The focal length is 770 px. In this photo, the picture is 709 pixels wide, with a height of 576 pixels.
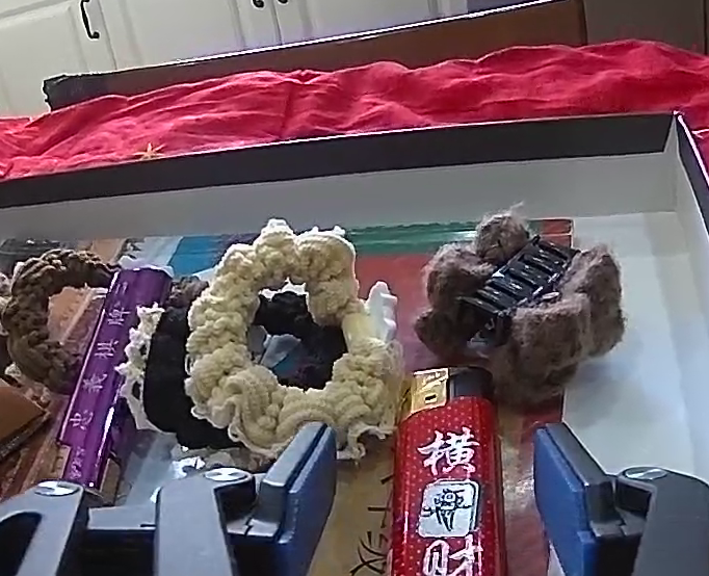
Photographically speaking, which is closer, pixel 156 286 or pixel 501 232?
pixel 501 232

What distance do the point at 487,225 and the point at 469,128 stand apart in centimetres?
6.8

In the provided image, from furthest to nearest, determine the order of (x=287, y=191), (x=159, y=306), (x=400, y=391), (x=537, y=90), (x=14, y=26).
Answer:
(x=14, y=26)
(x=537, y=90)
(x=287, y=191)
(x=159, y=306)
(x=400, y=391)

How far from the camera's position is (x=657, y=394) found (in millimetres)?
195

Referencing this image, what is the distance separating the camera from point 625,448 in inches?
7.21

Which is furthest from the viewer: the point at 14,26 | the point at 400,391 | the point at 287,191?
the point at 14,26

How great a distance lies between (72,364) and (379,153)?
13.8 centimetres

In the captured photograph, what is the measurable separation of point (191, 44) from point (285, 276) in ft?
5.48

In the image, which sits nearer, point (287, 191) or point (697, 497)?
point (697, 497)

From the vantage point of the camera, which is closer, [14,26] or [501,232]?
[501,232]

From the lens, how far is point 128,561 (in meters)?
0.09

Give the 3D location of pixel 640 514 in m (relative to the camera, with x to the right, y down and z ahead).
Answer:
(0.037, 0.030, 0.093)

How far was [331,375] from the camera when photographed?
0.21 meters

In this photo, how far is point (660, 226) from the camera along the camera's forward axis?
0.26 m

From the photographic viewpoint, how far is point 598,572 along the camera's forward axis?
92mm

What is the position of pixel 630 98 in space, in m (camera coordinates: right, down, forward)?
(0.138, -0.095, 0.364)

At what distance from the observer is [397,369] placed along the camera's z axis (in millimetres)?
203

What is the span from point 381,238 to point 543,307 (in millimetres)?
106

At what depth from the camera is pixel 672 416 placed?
0.617 ft

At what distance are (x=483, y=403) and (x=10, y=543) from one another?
0.436ft

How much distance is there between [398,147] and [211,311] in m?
0.12

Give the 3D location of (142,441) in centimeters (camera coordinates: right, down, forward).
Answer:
(-6.2, 4.4, 21.6)

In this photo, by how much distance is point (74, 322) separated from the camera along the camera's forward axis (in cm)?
24.9
